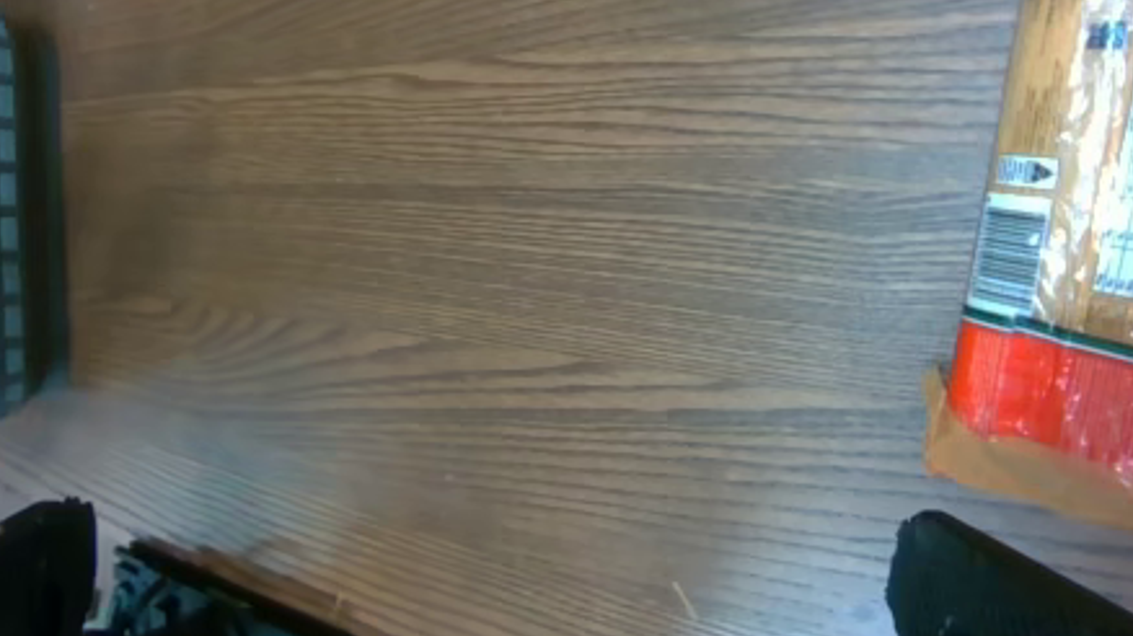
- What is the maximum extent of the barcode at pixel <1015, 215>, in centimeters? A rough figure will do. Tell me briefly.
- The estimated length of the barcode at pixel <1015, 215> is 4cm.
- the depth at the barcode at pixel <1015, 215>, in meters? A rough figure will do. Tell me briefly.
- Along the camera's viewing axis, the barcode at pixel <1015, 215> is 0.30m out.
